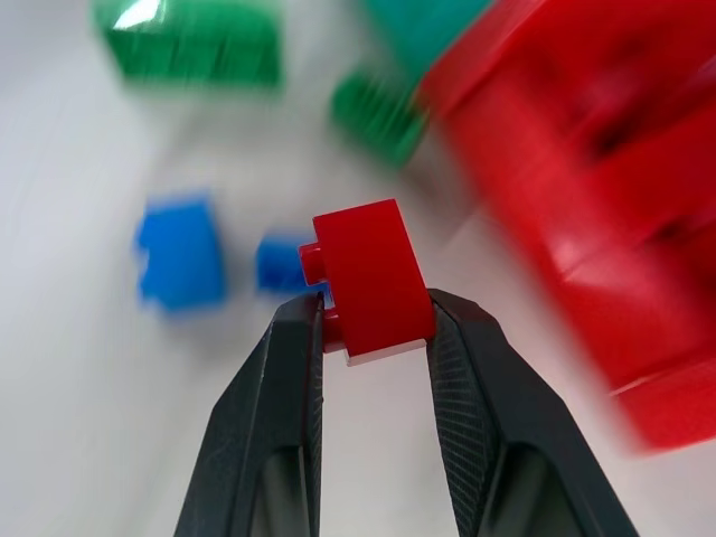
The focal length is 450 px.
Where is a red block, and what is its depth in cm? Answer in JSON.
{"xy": [371, 283], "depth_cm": 9.1}
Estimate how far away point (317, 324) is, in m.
0.080
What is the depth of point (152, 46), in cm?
15.4
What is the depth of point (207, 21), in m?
0.150
